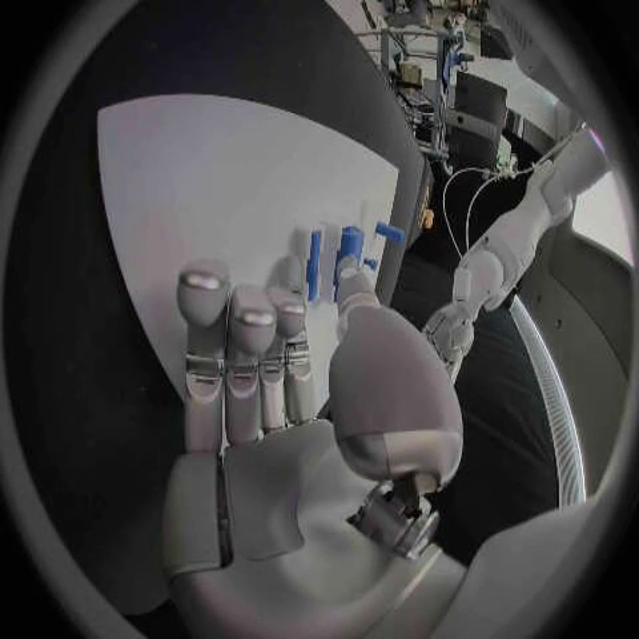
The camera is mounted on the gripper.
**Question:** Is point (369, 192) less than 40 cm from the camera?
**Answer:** yes

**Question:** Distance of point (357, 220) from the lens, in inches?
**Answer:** 7.9 in

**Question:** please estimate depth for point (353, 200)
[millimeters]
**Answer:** 178 mm

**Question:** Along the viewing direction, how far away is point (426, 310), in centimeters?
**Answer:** 144.2 cm

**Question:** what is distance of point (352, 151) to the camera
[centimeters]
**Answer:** 14.6 cm

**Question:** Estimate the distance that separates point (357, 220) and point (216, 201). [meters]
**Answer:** 0.168 m

